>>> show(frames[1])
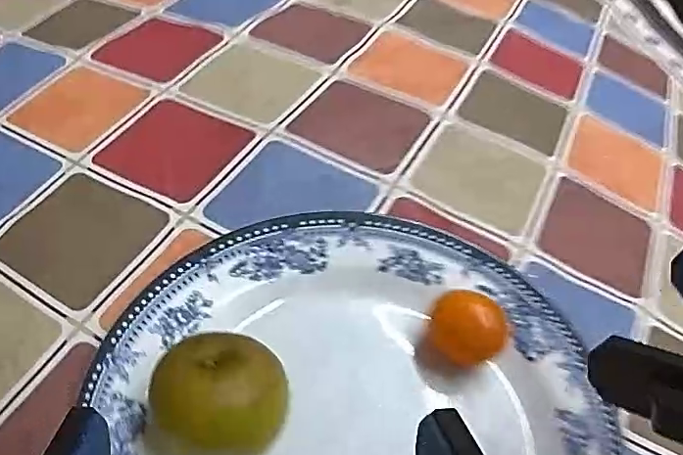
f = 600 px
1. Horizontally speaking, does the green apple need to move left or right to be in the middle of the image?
Right.
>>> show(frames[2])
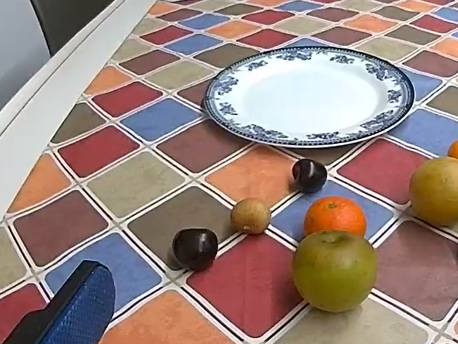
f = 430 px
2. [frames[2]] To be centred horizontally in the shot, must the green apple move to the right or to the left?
Left.
